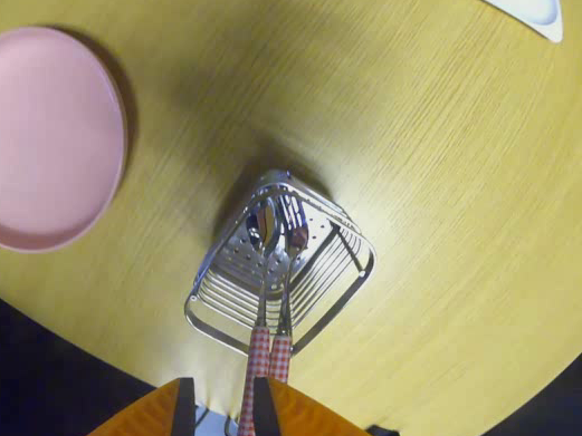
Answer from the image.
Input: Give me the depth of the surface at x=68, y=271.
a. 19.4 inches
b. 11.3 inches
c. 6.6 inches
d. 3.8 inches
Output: b
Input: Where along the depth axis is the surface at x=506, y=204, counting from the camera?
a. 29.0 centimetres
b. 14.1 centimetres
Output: a
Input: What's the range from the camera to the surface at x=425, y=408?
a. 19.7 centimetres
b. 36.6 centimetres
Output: b
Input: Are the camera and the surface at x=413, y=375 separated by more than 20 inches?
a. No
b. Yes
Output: a
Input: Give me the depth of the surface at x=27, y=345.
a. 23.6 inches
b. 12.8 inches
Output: b
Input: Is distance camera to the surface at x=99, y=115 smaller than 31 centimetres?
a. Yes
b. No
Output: a
